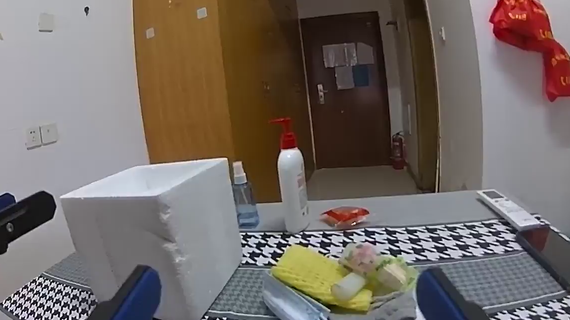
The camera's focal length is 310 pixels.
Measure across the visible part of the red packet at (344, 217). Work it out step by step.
Physical span ~ 8.9 cm
Edge pixels: (320, 217), (367, 217)
Span in the image = 367 - 320 = 47 px
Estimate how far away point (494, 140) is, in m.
1.20
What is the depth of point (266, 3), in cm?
230.2
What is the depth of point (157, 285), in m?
0.10
